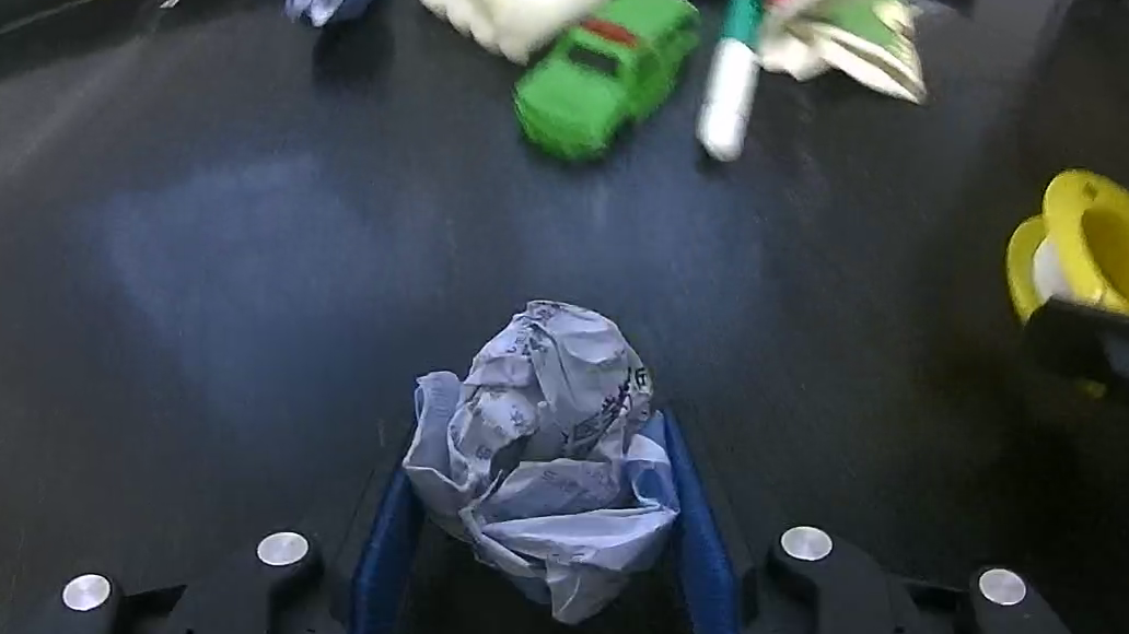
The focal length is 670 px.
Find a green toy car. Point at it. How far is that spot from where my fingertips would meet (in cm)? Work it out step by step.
Where the fingertips would meet: at (538, 430), depth ≈ 13.1 cm
Green toy car: at (609, 69), depth ≈ 21.1 cm
Ahead = object depth − fingertip depth = 21.1 − 13.1 = 8.0 cm
Right of the fingertips ≈ 2.3 cm
Down from the fingertips ≈ -9.5 cm
Distance = √(ahead² + right² + down²) = √(8.0² + 2.3² + (-9.5)²) = 12.6 cm
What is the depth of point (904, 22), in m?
0.239
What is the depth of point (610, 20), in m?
0.220
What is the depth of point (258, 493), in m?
0.147
